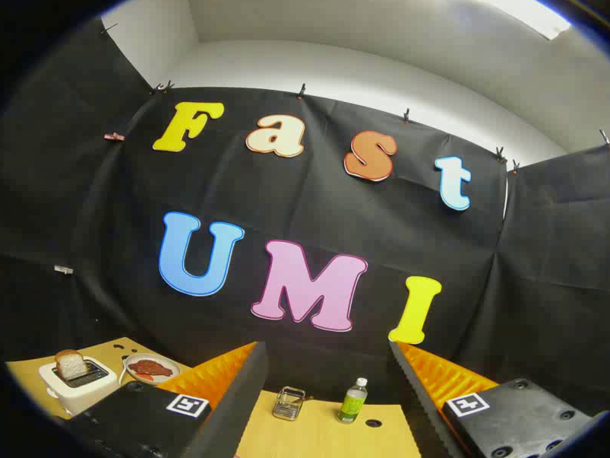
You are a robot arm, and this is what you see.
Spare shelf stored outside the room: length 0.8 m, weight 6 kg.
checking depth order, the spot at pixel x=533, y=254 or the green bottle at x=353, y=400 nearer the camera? the green bottle at x=353, y=400
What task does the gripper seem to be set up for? Probably handling bread or making toast
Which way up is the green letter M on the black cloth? The letter M is pink, not green, and it is upright.
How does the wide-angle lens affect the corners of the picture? They are dark and rounded off
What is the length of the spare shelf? 0.8 m
